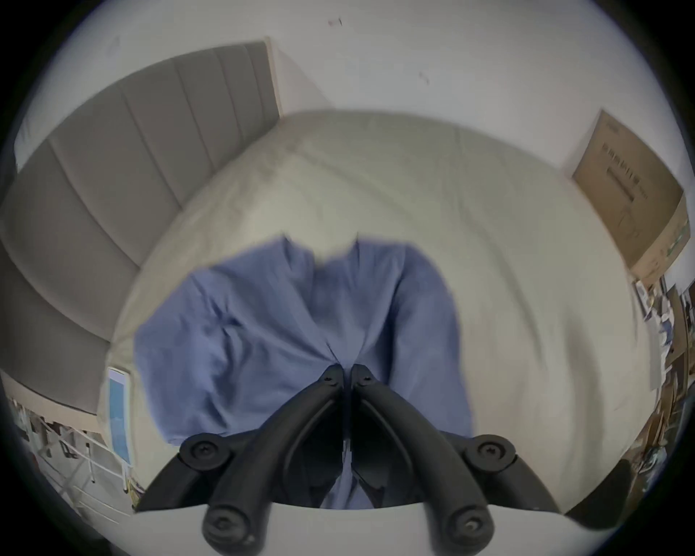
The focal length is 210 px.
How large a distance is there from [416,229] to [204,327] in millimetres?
304

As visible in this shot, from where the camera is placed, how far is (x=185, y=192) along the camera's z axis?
1.138 feet

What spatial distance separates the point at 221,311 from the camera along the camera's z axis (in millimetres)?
201

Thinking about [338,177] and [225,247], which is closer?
[225,247]

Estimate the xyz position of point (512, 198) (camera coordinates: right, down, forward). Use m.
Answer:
(0.378, -0.186, 0.350)

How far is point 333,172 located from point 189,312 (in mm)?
342

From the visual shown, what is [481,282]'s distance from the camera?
0.24m

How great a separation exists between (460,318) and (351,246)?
0.534 ft

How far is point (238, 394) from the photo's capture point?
0.525ft

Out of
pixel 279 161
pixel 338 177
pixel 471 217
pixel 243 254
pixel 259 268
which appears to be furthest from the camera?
pixel 279 161

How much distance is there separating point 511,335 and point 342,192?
0.33 metres

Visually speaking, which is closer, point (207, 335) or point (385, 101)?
point (207, 335)

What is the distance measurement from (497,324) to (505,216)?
238mm

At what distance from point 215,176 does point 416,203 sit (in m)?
0.48

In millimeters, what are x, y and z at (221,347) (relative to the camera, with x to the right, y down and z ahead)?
(-128, 70, 177)

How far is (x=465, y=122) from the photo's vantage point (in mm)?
595

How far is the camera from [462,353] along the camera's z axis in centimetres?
19.5

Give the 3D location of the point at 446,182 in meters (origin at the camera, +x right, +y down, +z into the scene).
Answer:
(0.197, -0.193, 0.355)

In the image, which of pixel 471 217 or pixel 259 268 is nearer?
pixel 259 268

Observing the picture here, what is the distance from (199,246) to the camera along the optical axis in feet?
0.91

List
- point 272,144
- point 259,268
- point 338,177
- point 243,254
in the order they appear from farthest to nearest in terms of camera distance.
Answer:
1. point 272,144
2. point 338,177
3. point 243,254
4. point 259,268

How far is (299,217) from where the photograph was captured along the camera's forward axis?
0.984ft

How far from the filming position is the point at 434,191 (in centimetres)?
33.6
